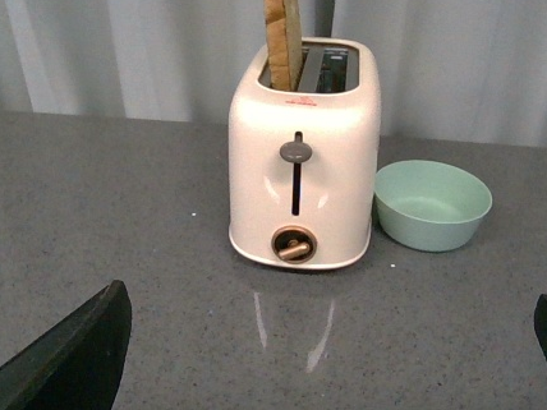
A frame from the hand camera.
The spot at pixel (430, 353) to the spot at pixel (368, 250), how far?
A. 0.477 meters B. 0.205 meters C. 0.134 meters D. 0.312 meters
C
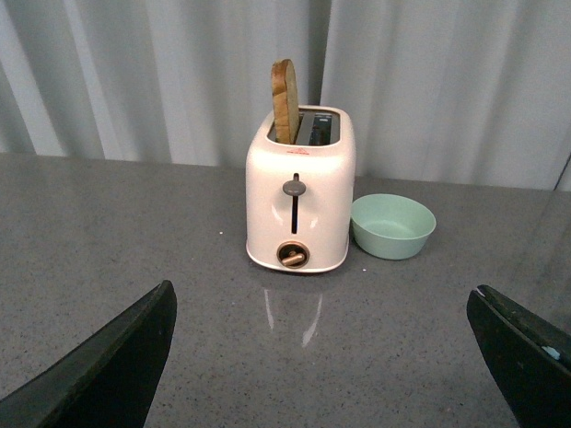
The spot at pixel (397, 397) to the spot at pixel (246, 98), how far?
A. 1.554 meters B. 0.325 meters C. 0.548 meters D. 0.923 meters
C
